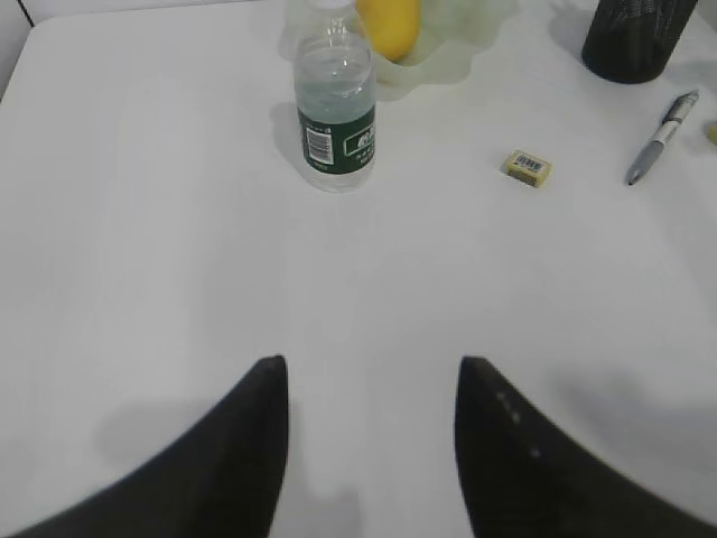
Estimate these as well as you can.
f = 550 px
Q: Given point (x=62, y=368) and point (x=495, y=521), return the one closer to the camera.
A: Closer: point (x=495, y=521)
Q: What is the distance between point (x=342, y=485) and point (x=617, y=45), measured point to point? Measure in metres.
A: They're about 0.444 m apart.
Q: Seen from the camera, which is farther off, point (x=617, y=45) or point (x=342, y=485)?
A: point (x=617, y=45)
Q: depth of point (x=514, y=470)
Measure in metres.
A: About 0.081 m.
